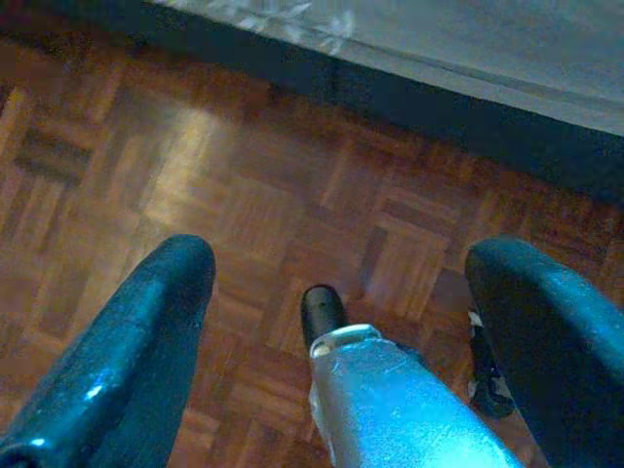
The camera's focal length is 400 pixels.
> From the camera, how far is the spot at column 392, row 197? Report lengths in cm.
About 66.7 centimeters from the camera.
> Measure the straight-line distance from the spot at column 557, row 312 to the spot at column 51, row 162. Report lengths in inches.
31.6 inches or so.
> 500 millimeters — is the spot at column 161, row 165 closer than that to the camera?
no
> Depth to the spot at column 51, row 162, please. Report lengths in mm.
The camera is 679 millimeters from the spot at column 51, row 162.
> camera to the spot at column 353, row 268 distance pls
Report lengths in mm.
Somewhere near 666 millimeters.
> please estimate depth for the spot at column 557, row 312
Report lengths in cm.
Looks like 6.8 centimeters.
